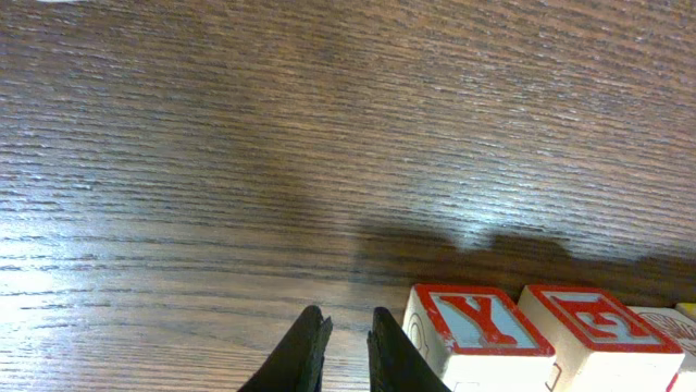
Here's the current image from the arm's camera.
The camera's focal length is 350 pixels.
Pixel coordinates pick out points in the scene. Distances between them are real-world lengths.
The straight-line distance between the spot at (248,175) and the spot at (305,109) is 2.3cm.
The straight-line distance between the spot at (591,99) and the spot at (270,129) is 8.7cm.
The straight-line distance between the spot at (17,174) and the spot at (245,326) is 7.1cm.
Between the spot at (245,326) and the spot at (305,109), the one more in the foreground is the spot at (305,109).
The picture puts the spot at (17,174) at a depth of 8.6cm.
